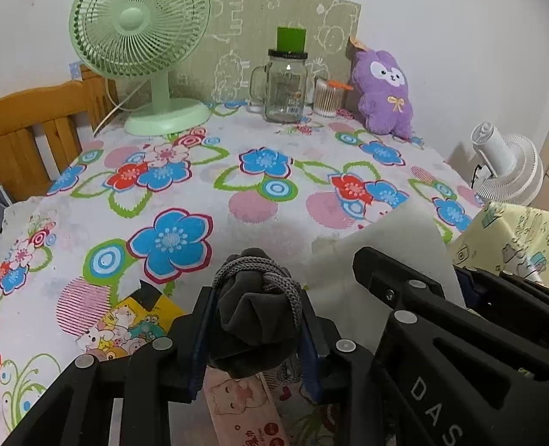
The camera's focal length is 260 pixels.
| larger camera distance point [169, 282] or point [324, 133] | Point [324, 133]. |
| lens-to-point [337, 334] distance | 3.3 inches. |
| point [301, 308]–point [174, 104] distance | 19.7 inches. |
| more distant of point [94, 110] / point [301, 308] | Point [94, 110]. |
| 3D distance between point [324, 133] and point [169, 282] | 15.2 inches. |
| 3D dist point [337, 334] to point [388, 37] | 27.1 inches. |
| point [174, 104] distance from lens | 18.3 inches. |
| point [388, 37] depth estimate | 19.1 inches. |
